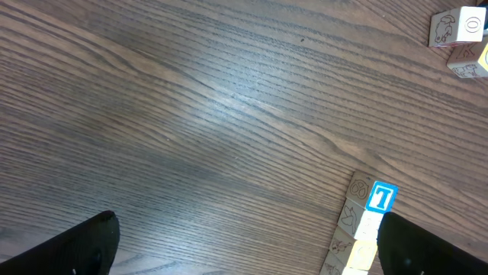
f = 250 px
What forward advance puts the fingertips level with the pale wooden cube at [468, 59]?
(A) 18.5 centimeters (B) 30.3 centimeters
A

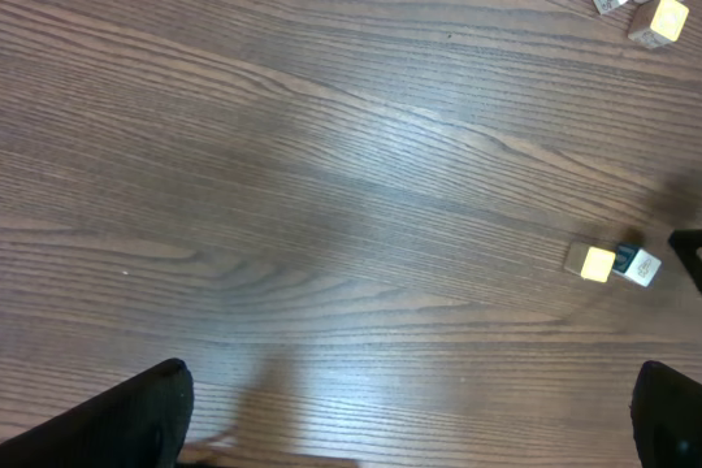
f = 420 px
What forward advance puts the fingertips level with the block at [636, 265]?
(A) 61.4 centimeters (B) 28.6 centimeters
B

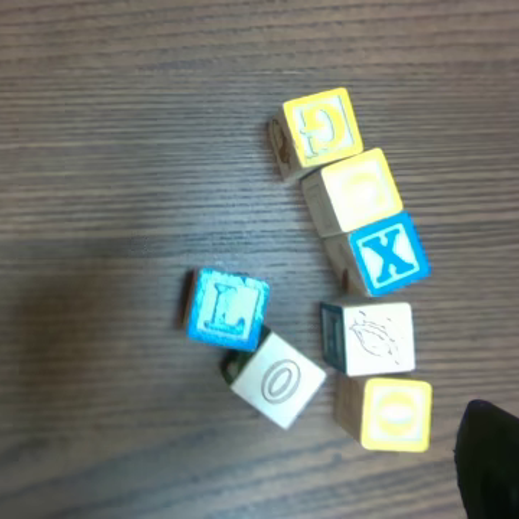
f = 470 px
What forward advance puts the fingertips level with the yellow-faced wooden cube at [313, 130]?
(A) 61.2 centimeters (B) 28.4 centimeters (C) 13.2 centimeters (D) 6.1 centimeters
C

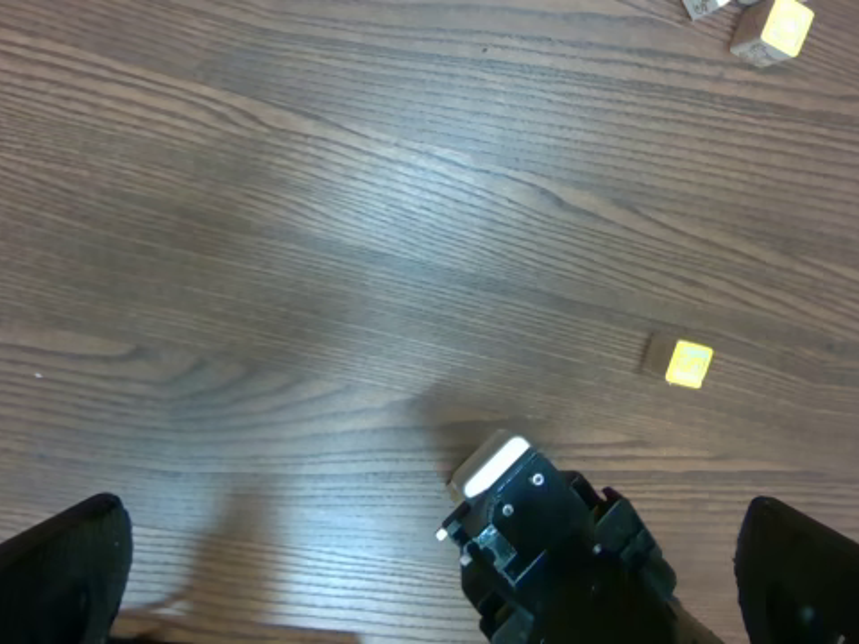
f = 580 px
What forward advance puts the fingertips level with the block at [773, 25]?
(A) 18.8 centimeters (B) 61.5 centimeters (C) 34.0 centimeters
C

